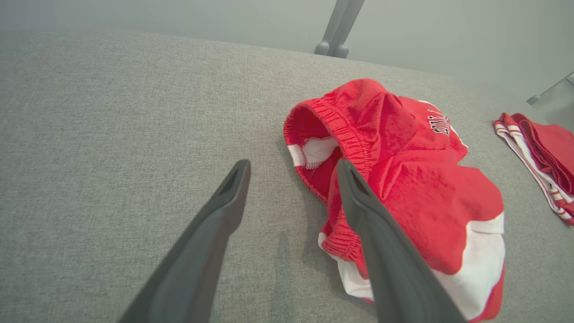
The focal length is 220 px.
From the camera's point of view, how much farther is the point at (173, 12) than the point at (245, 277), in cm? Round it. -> 35 centimetres
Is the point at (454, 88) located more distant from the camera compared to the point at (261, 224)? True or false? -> true
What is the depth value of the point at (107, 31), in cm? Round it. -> 28 centimetres
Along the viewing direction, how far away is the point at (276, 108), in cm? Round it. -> 25 centimetres
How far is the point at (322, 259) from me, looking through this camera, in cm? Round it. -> 18 centimetres
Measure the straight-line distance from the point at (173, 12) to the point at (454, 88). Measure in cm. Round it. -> 64 centimetres
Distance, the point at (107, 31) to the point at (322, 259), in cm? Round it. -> 38 centimetres
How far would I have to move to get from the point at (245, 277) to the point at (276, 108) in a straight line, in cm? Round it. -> 17 centimetres
